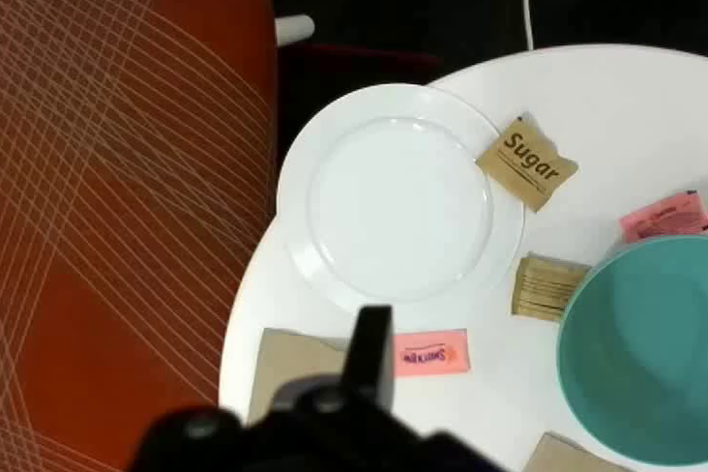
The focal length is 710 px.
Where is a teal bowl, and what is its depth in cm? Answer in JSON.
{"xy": [669, 326], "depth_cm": 55.4}
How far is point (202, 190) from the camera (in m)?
0.833
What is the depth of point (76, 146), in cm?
81.7
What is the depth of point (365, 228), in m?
0.545
